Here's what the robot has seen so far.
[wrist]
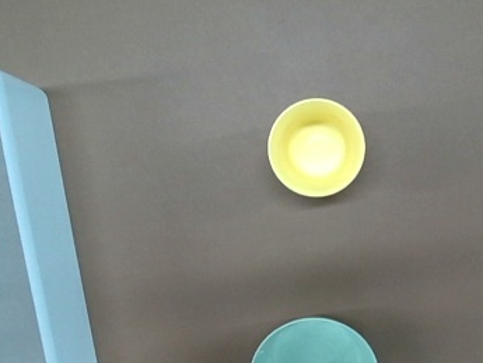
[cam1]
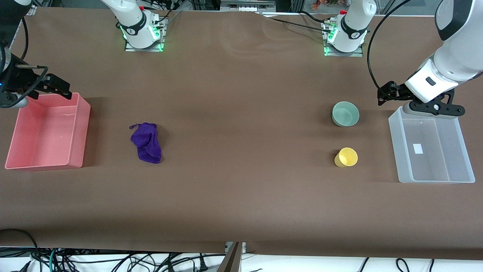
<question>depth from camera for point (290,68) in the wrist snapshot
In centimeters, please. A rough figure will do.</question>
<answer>51</answer>
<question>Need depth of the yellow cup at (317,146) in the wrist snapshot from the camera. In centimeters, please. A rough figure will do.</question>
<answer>51</answer>
